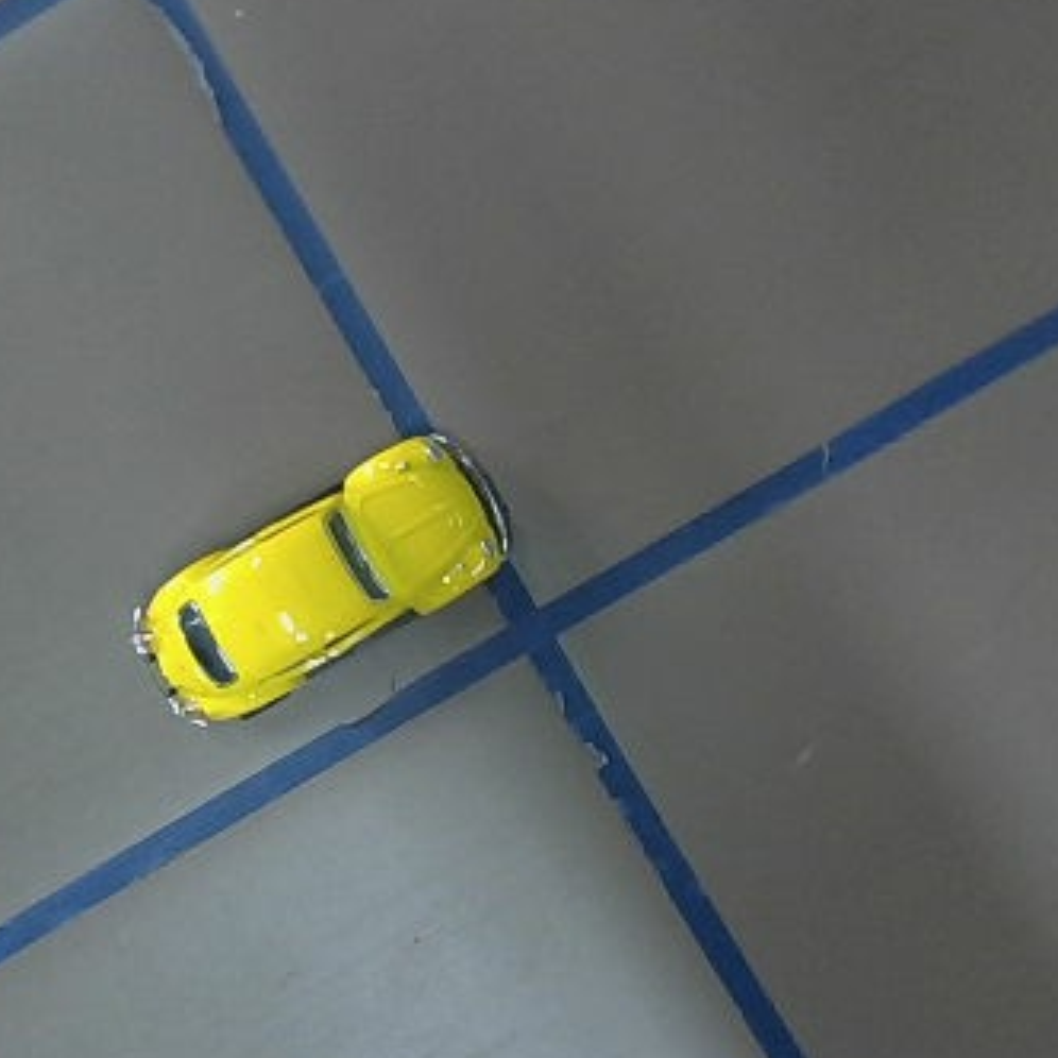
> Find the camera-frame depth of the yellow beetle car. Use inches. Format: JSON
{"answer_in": 15.2}
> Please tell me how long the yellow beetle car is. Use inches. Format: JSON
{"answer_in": 4.2}
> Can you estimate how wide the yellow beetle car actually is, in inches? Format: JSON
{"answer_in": 1.6}
